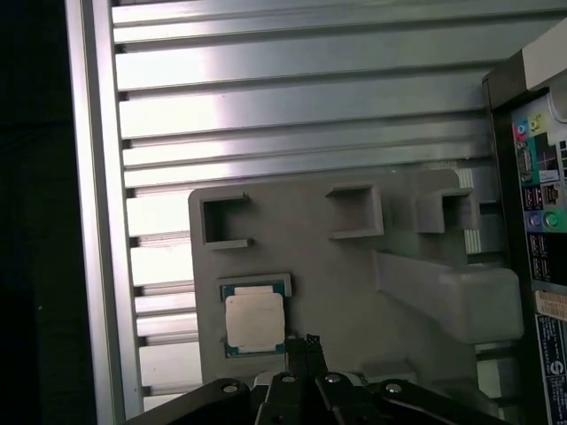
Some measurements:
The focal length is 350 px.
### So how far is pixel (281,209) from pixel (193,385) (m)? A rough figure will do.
about 0.16m

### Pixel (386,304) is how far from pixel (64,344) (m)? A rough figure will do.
about 1.16m

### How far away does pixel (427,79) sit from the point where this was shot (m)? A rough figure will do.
about 0.29m

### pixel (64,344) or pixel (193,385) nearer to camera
pixel (193,385)

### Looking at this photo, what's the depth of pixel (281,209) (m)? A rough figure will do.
about 0.28m

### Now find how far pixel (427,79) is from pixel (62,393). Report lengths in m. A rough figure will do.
about 1.31m

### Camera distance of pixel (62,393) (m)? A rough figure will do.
about 1.08m

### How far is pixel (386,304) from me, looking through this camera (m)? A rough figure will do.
about 0.28m

